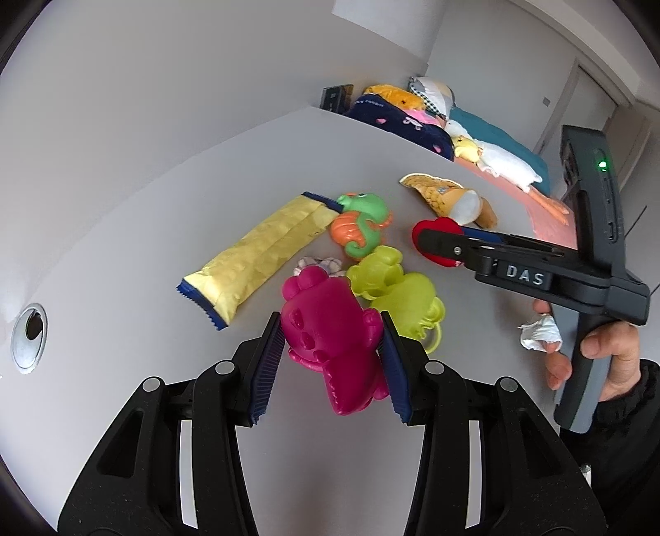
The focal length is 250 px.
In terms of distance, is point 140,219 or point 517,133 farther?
point 517,133

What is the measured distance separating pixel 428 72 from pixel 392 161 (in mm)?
2708

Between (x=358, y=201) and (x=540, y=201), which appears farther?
(x=540, y=201)

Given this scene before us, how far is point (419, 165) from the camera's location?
368 mm

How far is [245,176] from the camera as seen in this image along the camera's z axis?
254 millimetres

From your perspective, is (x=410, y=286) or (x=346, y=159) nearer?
(x=410, y=286)

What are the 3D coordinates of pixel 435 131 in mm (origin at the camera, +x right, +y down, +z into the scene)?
(263, -337, 546)

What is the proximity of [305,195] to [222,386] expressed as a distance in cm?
20.0

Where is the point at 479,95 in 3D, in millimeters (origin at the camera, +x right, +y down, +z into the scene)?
(1591, -1829, 1962)

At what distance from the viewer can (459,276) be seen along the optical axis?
0.225 m

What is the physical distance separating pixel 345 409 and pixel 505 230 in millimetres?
352

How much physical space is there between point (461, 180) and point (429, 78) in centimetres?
181.5

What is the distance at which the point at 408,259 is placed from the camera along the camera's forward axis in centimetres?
22.3

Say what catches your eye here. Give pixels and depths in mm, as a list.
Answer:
- table [124, 215]: 184 mm
- counter [165, 198]: 209 mm
- magenta bear-shaped toy [326, 351]: 94 mm
- bed [540, 214]: 1141 mm
- crumpled tissue [540, 336]: 137 mm
- yellow snack wrapper [264, 256]: 167 mm

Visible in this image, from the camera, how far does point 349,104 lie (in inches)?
24.08

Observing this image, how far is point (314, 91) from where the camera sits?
44.0 cm

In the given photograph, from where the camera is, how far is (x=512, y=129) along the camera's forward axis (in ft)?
6.700

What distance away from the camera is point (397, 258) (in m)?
0.177
